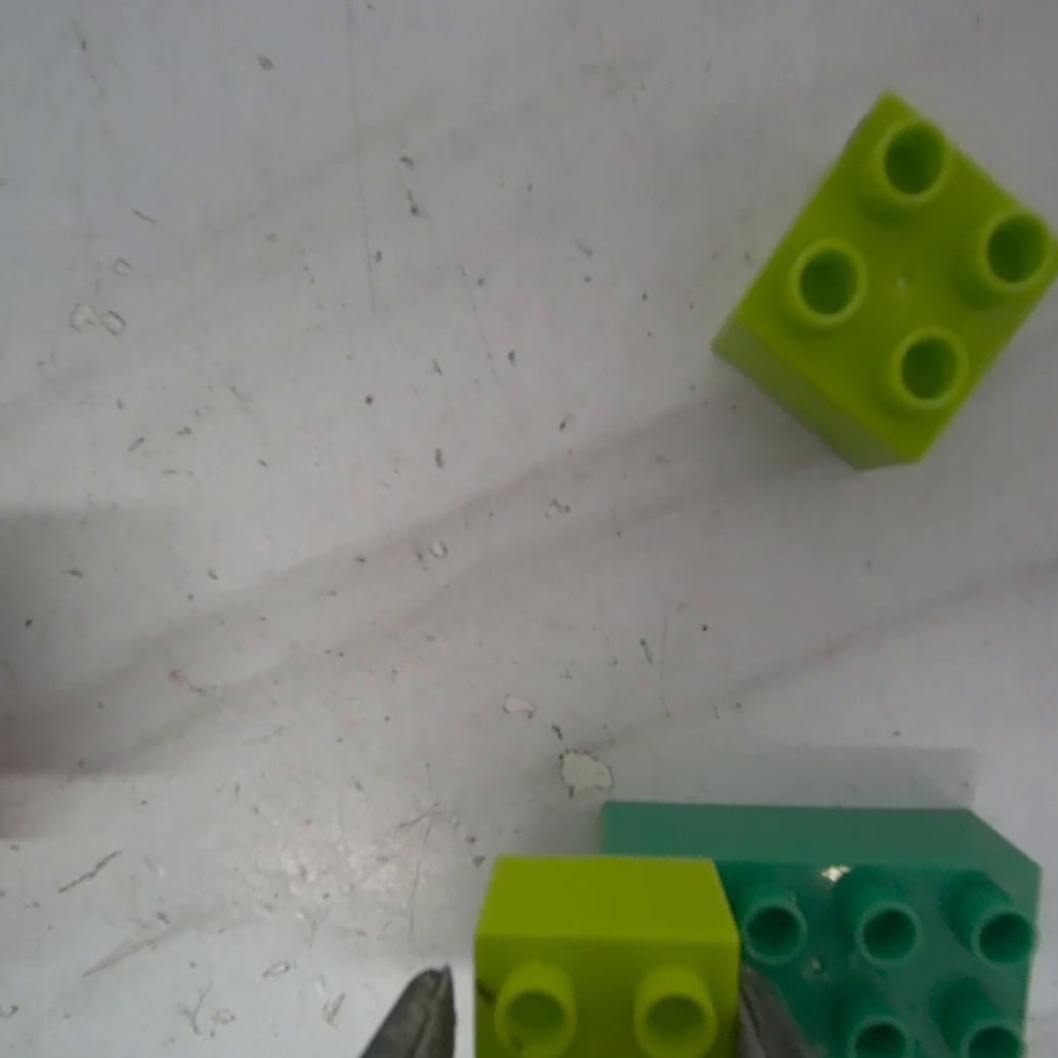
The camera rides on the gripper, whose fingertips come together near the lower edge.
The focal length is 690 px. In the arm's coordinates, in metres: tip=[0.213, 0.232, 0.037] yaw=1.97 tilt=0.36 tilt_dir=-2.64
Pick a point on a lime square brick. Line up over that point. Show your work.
Lime square brick: at (602, 1022)
Spot straight below the gripper: (596, 1005)
Gap right in the picture ≈ 0.001 m
Gap up in the picture ≈ 0.008 m (measured parallel to the ground, though from here the point appears below the landing spot)
Picture right, in the arm's axes = (cos(yaw), sin(yaw)) = (cos(1.97), sin(1.97)) = (-0.389, 0.921)
Picture up, in the arm's axes = (-sin(yaw), cos(yaw)) = (-0.921, -0.389)
Move = gap right × picture right + gap up × picture up = 0.001 × (-0.389, 0.921) + 0.008 × (-0.921, -0.389) = (-0.008, -0.002) m
New position = tip + move = (0.213, 0.232) + (-0.008, -0.002) = (0.205, 0.230) m
Length of the move = √((-0.008)² + (-0.002)²) = 0.008 m
Already lined up (within 0.02 m)? 0.008 < 0.02, so yes
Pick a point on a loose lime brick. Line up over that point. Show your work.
Loose lime brick: at (892, 281)
Spot straight below the gripper: (596, 1005)
Gap right in the picture ≈ 0.037 m
Gap up in the picture ≈ 0.091 m
Picture right, in the arm's axes = (cos(yaw), sin(yaw)) = (cos(1.97), sin(1.97)) = (-0.389, 0.921)
Picture up, in the arm's axes = (-sin(yaw), cos(yaw)) = (-0.921, -0.389)
Move = gap right × picture right + gap up × picture up = 0.037 × (-0.389, 0.921) + 0.091 × (-0.921, -0.389) = (-0.098, -0.001) m
New position = tip + move = (0.213, 0.232) + (-0.098, -0.001) = (0.115, 0.231) m
Length of the move = √((-0.098)² + (-0.001)²) = 0.098 m
Already lined up (within 0.02 m)? 0.098 ≥ 0.02, so no
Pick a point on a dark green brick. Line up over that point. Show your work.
Dark green brick: at (885, 936)
Spot straight below the gripper: (596, 1005)
Gap right in the picture ≈ 0.040 m
Gap up in the picture ≈ 0.008 m
Picture right, in the arm's axes = (cos(yaw), sin(yaw)) = (cos(1.97), sin(1.97)) = (-0.389, 0.921)
Picture up, in the arm's axes = (-sin(yaw), cos(yaw)) = (-0.921, -0.389)
Move = gap right × picture right + gap up × picture up = 0.040 × (-0.389, 0.921) + 0.008 × (-0.921, -0.389) = (-0.023, 0.034) m
New position = tip + move = (0.213, 0.232) + (-0.023, 0.034) = (0.190, 0.266) m
Length of the move = √((-0.023)² + 0.034²) = 0.041 m
Already lined up (within 0.02 m)? 0.041 ≥ 0.02, so no
